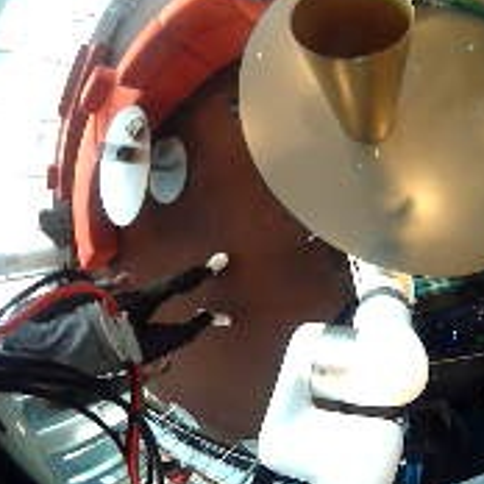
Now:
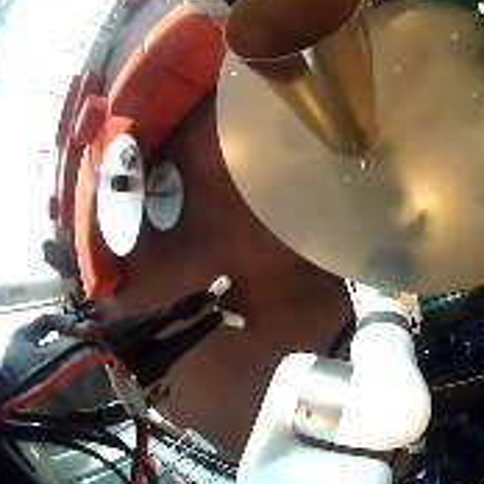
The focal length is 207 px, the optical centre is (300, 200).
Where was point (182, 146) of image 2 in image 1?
[188, 122]
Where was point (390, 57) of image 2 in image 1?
[411, 57]
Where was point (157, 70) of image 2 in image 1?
[170, 45]
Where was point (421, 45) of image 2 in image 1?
[440, 50]
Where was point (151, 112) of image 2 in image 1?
[161, 86]
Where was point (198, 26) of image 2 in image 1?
[218, 4]
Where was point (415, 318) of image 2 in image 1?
[410, 299]
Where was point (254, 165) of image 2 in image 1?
[275, 143]
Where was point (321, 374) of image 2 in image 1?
[331, 338]
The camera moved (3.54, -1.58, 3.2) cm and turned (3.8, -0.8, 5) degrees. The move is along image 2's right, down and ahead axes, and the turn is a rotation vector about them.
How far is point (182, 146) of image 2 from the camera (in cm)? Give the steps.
In image 1: (188, 122)
Lens distortion: too large to triangulate
Estimated depth ≈ 158.3 cm
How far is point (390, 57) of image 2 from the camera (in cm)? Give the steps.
In image 1: (411, 57)
Lens distortion: too large to triangulate
Estimated depth ≈ 34.0 cm
